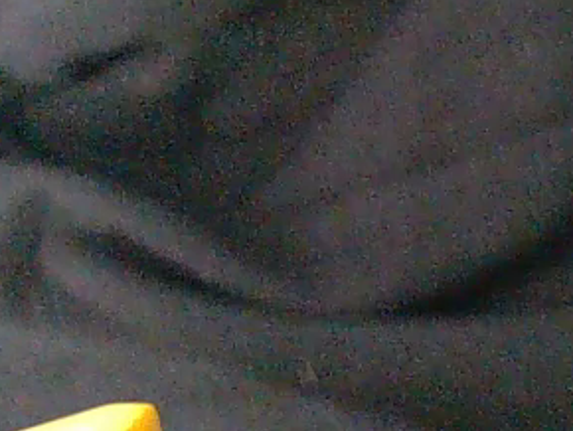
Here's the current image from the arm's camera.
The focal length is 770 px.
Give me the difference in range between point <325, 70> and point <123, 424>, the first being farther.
1.1 inches.
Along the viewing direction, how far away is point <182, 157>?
5.4 inches.
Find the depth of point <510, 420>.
3.8 inches.
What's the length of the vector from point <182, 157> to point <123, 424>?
2.2 inches.
